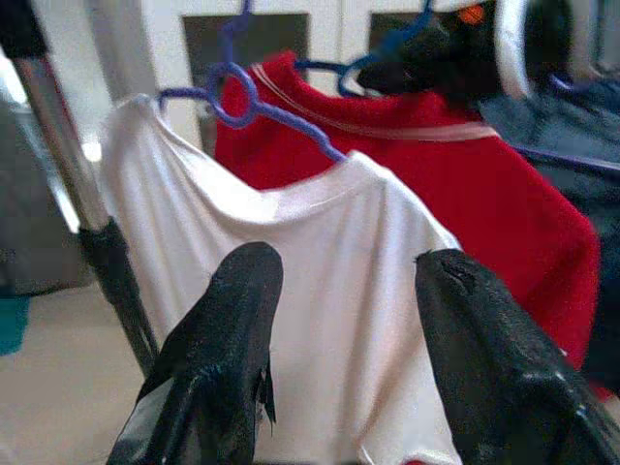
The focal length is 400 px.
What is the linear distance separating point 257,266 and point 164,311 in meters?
0.346

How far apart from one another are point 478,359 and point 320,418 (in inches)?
13.72

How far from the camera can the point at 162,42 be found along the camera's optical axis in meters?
0.699

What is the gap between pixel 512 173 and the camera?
0.882ft

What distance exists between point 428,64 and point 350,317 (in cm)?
18.5

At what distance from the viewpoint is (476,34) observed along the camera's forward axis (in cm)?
22.5

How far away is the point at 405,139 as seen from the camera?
28.8 cm

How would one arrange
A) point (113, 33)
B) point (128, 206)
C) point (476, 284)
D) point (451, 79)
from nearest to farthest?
point (476, 284) < point (451, 79) < point (128, 206) < point (113, 33)

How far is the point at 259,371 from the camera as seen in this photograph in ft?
0.254

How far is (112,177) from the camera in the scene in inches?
13.47

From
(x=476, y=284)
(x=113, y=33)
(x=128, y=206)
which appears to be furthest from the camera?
(x=113, y=33)

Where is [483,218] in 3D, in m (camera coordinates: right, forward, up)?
(0.125, 0.288, 0.010)

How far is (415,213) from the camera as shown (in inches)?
9.49

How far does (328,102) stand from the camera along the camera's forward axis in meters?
0.298

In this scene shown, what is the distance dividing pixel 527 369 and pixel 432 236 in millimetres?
189

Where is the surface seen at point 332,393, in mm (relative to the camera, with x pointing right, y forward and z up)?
(18, 352, -144)

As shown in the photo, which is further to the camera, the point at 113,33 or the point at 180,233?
the point at 113,33

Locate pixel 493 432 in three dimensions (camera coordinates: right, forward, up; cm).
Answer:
(3.0, 6.5, -3.3)

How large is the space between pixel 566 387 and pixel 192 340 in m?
0.057

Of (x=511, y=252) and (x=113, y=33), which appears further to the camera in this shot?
(x=113, y=33)

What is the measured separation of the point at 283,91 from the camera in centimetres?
31.4

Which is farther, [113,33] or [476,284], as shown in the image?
[113,33]

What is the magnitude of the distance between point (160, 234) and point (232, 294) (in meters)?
0.301
